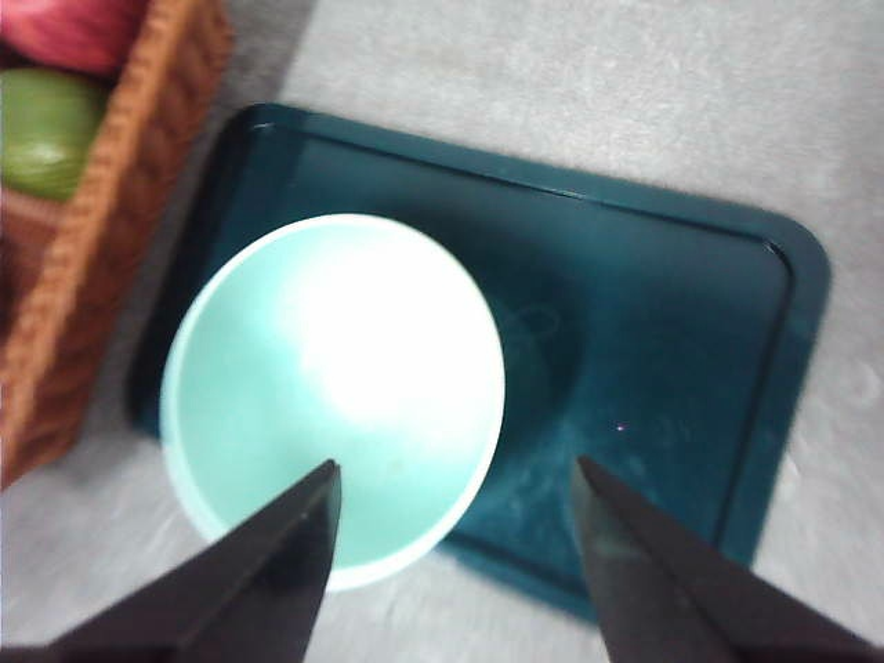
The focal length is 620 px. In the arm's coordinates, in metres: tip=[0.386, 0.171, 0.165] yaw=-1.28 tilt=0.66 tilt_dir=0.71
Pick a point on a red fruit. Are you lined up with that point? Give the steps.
Red fruit: pixel (69, 28)
Going straight down, the gripper lands at: (550, 478)
Offset right in the picture: about -0.182 m
Offset up in the picture: about 0.177 m
Picture right, in the arm's axes = (cos(yaw), sin(yaw)) = (cos(-1.28), sin(-1.28)) = (0.287, -0.958)
Picture up, in the arm's axes = (-sin(yaw), cos(yaw)) = (0.958, 0.287)
Move = offset right * picture right + offset up * picture up = -0.182 * (0.287, -0.958) + 0.177 * (0.958, 0.287) = (0.117, 0.225) m
Goal = tip + move = (0.386, 0.171) + (0.117, 0.225) = (0.503, 0.396) m
Length of the move = sqrt(0.117^2 + 0.225^2) = 0.254 m
Lined up (within 0.02 m)? 0.254 >= 0.02, so no
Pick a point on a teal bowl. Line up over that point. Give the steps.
Teal bowl: pixel (333, 388)
Going straight down, the gripper lands at: (550, 478)
Offset right in the picture: about -0.090 m
Offset up in the picture: about 0.035 m
Picture right, in the arm's axes = (cos(yaw), sin(yaw)) = (cos(-1.28), sin(-1.28)) = (0.287, -0.958)
Picture up, in the arm's axes = (-sin(yaw), cos(yaw)) = (0.958, 0.287)
Move = offset right * picture right + offset up * picture up = -0.090 * (0.287, -0.958) + 0.035 * (0.958, 0.287) = (0.008, 0.096) m
Goal = tip + move = (0.386, 0.171) + (0.008, 0.096) = (0.394, 0.267) m
Length of the move = sqrt(0.008^2 + 0.096^2) = 0.096 m
Lined up before moving (within 0.02 m)? 0.096 >= 0.02, so no
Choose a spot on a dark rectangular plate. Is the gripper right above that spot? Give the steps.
Dark rectangular plate: pixel (663, 347)
Going straight down, the gripper lands at: (550, 478)
Offset right in the picture: about 0.044 m
Offset up in the picture: about 0.048 m
Picture right, in the arm's axes = (cos(yaw), sin(yaw)) = (cos(-1.28), sin(-1.28)) = (0.287, -0.958)
Picture up, in the arm's axes = (-sin(yaw), cos(yaw)) = (0.958, 0.287)
Move = offset right * picture right + offset up * picture up = 0.044 * (0.287, -0.958) + 0.048 * (0.958, 0.287) = (0.059, -0.028) m
Goal = tip + move = (0.386, 0.171) + (0.059, -0.028) = (0.445, 0.143) m
Length of the move = sqrt(0.059^2 + (-0.028)^2) = 0.065 m
Lined up (within 0.02 m)? 0.065 >= 0.02, so no
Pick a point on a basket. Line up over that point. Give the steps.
Basket: pixel (97, 249)
Going straight down, the gripper lands at: (550, 478)
Offset right in the picture: about -0.168 m
Offset up in the picture: about 0.086 m
Picture right, in the arm's axes = (cos(yaw), sin(yaw)) = (cos(-1.28), sin(-1.28)) = (0.287, -0.958)
Picture up, in the arm's axes = (-sin(yaw), cos(yaw)) = (0.958, 0.287)
Move = offset right * picture right + offset up * picture up = -0.168 * (0.287, -0.958) + 0.086 * (0.958, 0.287) = (0.034, 0.186) m
Goal = tip + move = (0.386, 0.171) + (0.034, 0.186) = (0.420, 0.357) m
Length of the move = sqrt(0.034^2 + 0.186^2) = 0.189 m
Lined up before moving (within 0.02 m)? 0.189 >= 0.02, so no
